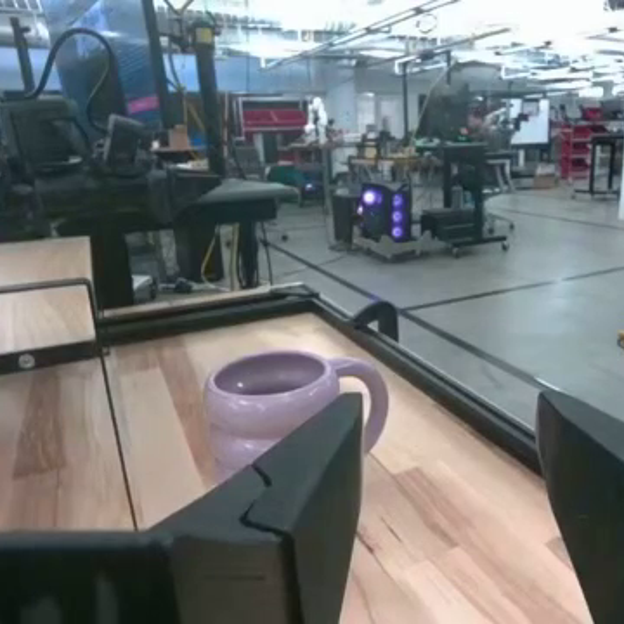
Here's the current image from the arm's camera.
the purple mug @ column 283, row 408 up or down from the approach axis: down
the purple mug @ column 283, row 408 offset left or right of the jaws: left: 7.8 centimeters
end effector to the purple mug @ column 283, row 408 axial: 19.7 centimeters
